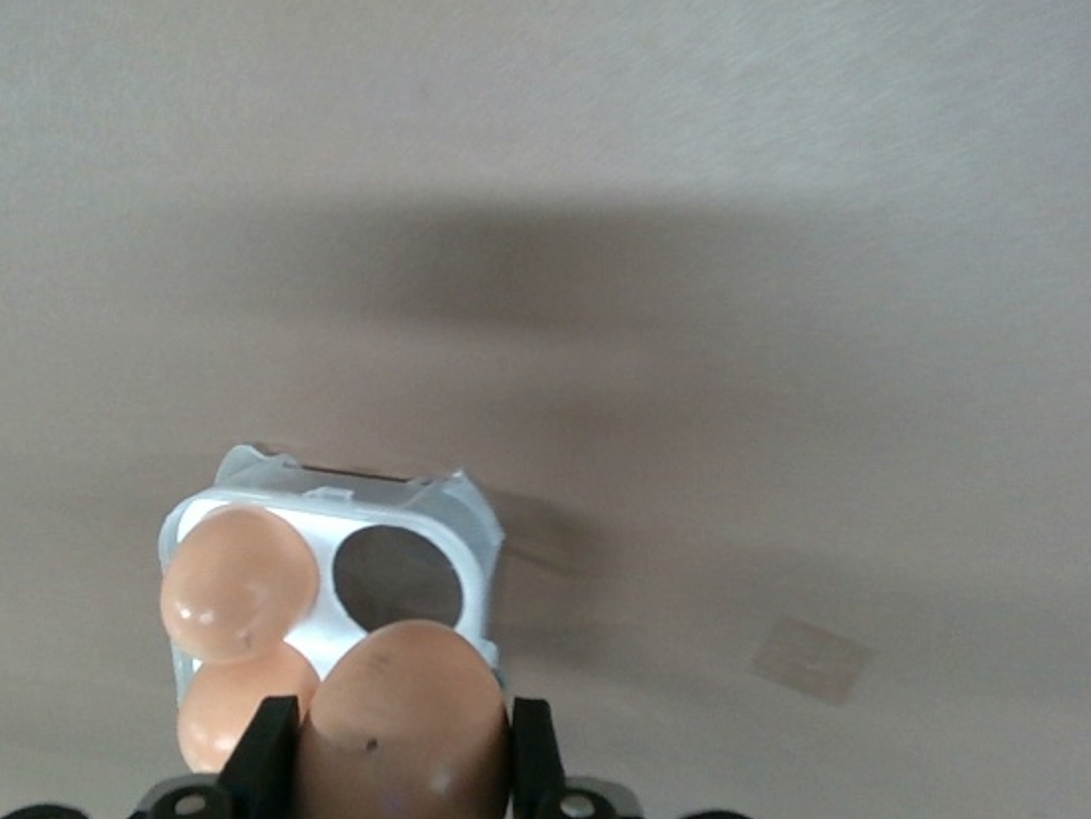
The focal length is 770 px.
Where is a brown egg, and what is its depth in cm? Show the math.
Location: (241, 579)
Endpoints: (192, 655), (282, 519)
Size in the image = √((282 − 192)² + (655 − 519)²) = 163 px
Real size ≈ 4.4 cm
Depth = focal length × real size ÷ size in the image = 770 × 4.4 ÷ 163 = 20.8 cm
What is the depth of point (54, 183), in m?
0.24
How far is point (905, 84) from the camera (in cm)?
17.9
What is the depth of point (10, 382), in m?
0.27
